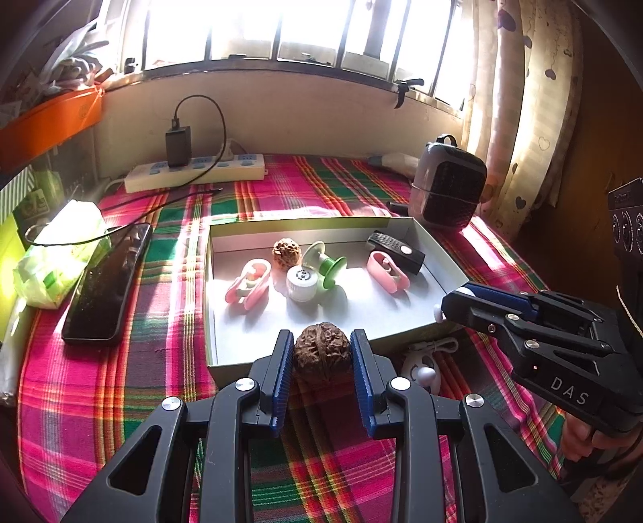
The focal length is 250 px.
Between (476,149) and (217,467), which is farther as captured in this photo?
(476,149)

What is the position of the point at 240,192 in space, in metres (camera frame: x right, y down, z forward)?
(-0.120, -0.120, 0.342)

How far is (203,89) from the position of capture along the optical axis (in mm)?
347

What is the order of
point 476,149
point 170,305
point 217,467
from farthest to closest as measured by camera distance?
1. point 476,149
2. point 170,305
3. point 217,467

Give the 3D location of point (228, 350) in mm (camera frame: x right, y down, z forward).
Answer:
(-69, 56, 168)

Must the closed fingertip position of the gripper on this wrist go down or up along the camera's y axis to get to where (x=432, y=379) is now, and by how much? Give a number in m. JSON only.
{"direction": "down", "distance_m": 0.040}

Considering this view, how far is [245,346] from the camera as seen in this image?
174 millimetres

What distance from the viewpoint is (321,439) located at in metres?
0.14

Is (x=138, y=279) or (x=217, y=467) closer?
(x=217, y=467)

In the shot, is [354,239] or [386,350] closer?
[386,350]

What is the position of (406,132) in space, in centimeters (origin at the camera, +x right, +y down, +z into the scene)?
(22.1, -36.6, 54.2)

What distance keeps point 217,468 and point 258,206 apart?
315 mm

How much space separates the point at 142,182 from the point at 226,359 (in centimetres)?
35.1

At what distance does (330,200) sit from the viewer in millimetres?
366

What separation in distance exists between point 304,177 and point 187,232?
0.790 feet

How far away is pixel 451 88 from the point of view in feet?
1.60

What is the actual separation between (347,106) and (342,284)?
17.71 inches

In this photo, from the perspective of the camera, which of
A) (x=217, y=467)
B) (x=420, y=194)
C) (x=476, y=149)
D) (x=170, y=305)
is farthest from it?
(x=476, y=149)

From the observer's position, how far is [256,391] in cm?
7.5

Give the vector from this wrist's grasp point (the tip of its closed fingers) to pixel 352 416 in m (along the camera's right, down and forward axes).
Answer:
(0.022, 0.063, 0.019)

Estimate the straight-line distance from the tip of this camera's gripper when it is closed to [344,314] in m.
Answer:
0.09

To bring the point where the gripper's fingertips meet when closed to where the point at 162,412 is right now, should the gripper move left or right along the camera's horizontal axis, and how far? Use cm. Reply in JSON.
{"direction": "left", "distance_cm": 5.0}

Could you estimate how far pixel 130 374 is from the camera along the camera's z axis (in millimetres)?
134

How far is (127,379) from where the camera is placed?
130mm

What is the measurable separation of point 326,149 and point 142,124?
1.383 ft

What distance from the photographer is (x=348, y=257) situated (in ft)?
0.88

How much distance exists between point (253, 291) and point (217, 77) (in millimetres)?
449
